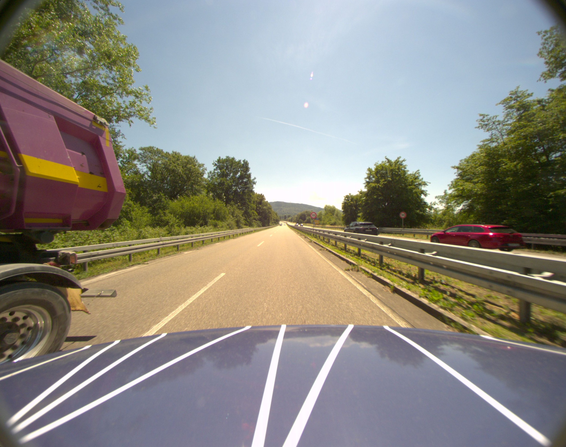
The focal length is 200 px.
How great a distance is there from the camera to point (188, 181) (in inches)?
2054

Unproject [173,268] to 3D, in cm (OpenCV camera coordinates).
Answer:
(-445, 171, 799)

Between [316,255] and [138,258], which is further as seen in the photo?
[138,258]

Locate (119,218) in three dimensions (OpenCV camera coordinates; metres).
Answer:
(-2.70, -0.12, 3.25)

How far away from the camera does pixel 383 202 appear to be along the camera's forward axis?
32.6 metres

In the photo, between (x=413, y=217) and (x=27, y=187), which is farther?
(x=413, y=217)

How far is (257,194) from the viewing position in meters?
78.8

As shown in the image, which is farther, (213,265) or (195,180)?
(195,180)

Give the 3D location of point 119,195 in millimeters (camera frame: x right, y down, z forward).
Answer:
(-2570, -474, 3107)

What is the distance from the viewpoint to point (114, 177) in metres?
3.00

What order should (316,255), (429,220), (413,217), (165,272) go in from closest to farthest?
1. (165,272)
2. (316,255)
3. (413,217)
4. (429,220)

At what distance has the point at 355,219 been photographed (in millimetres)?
49566

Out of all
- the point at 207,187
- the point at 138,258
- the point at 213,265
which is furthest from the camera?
the point at 207,187

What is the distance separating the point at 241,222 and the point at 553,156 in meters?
39.9

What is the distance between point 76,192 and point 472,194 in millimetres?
22595

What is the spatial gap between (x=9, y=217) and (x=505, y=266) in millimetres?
13233

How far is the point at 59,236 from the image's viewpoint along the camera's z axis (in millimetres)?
2568

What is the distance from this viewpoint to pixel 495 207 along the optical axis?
46.1 ft

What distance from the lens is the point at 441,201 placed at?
152 ft

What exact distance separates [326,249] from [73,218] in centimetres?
1055

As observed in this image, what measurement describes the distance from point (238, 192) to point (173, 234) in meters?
41.6

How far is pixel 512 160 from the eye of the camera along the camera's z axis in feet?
43.1

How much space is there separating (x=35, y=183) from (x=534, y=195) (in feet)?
71.9
